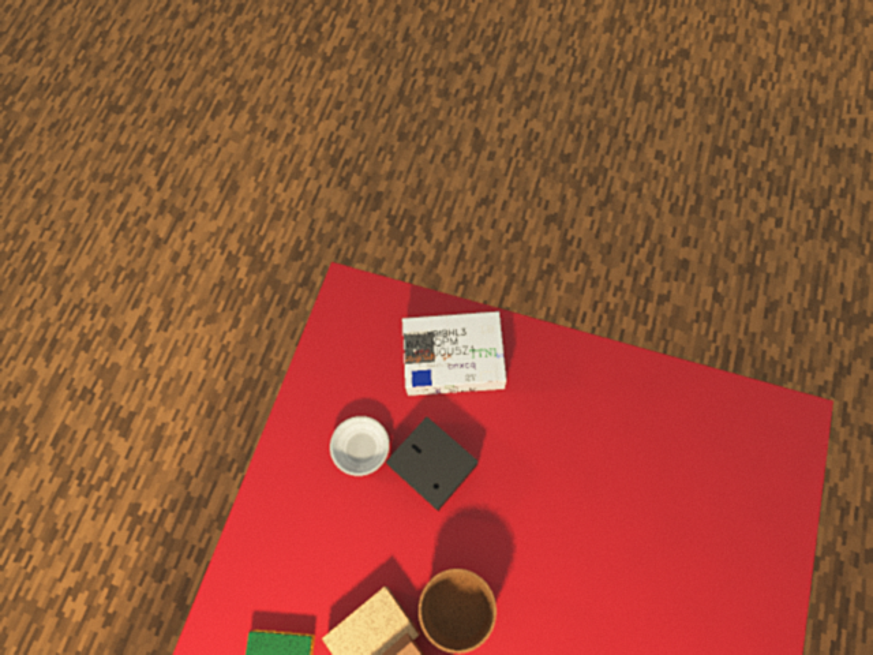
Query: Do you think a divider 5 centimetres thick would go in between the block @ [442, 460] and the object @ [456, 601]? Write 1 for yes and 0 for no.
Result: 1
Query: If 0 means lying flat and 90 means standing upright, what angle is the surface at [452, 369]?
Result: approx. 0 degrees
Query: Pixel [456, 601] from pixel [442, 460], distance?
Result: approx. 19 centimetres
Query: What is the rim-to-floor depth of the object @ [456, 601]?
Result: approx. 7 centimetres
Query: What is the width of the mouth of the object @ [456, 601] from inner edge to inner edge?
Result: approx. 9 centimetres
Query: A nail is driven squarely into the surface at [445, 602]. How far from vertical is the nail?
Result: approx. 0 degrees
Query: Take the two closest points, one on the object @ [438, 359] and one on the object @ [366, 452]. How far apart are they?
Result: approx. 6 centimetres
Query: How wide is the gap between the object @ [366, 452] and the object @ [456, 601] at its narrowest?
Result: approx. 17 centimetres
